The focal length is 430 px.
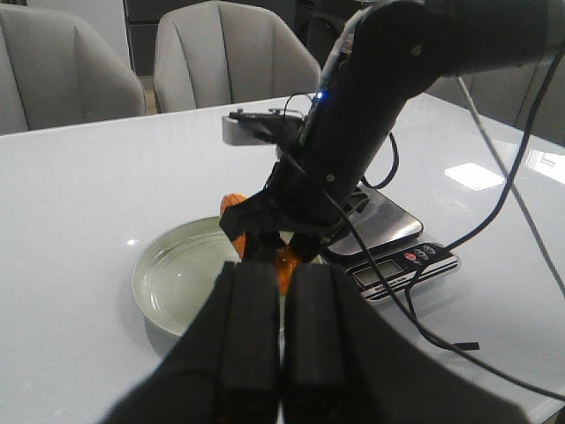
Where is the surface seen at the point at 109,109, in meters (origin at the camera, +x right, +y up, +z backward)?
(-0.418, 0.199, -1.050)

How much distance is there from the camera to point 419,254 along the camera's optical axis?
19.59 inches

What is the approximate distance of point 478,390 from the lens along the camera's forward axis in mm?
66

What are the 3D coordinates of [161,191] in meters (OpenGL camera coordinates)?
(-0.179, 0.002, -0.641)

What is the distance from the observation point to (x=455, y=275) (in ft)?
1.67

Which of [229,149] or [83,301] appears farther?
[229,149]

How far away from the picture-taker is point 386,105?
0.981 ft

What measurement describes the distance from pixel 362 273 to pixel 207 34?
3.140 feet

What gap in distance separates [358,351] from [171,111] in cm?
109.8

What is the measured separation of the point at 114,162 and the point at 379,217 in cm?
44.2

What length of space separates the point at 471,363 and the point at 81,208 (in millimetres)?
504

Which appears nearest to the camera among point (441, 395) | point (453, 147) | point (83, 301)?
point (441, 395)

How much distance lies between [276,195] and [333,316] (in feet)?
0.84

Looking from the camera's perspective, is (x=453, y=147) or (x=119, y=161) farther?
(x=453, y=147)

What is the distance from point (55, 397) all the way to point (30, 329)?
8.7cm

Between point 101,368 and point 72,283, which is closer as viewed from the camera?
point 101,368

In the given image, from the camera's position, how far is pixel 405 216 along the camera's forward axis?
21.28 inches

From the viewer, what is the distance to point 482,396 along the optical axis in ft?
0.21

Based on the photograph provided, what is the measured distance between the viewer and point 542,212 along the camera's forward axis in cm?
63.9

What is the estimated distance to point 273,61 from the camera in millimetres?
1266

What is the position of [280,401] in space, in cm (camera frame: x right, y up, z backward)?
(-0.1, -3.7, -7.7)

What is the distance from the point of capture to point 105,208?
0.59 m

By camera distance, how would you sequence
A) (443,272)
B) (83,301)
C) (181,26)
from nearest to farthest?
(83,301), (443,272), (181,26)
